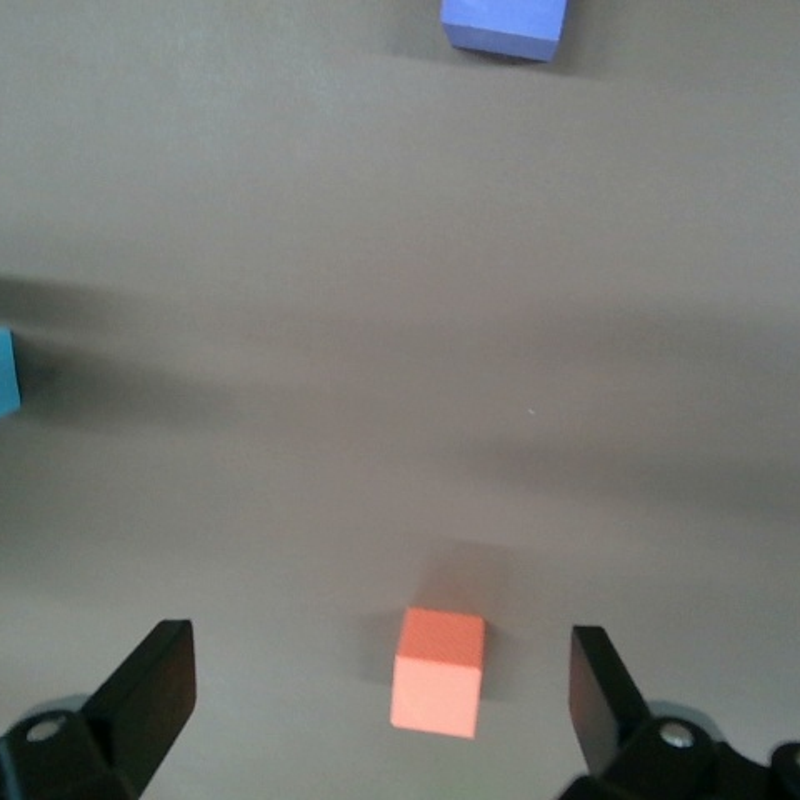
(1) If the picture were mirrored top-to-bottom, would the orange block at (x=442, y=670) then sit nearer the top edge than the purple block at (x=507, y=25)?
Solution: Yes.
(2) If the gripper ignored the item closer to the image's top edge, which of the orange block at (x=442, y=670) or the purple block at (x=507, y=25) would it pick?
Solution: The orange block.
